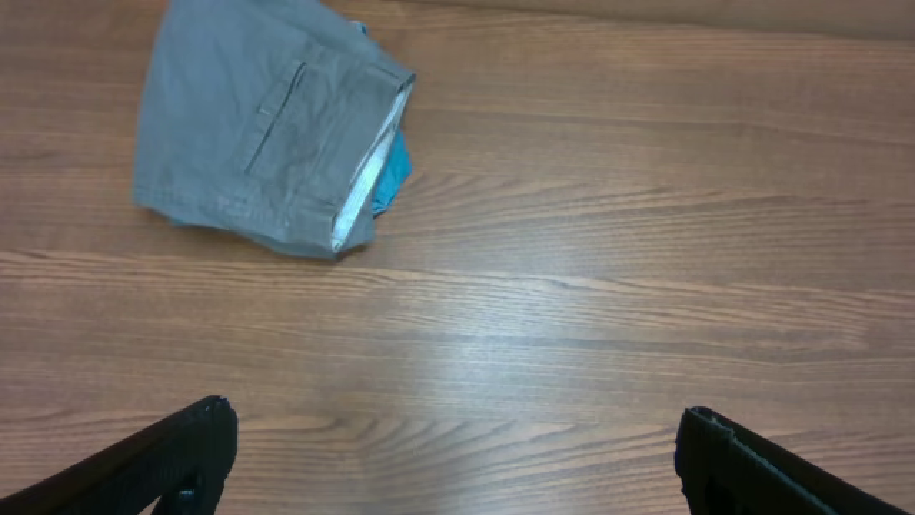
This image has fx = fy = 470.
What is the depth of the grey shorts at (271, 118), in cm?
46.1
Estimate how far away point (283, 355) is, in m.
0.496
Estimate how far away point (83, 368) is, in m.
0.478
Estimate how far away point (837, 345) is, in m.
0.541
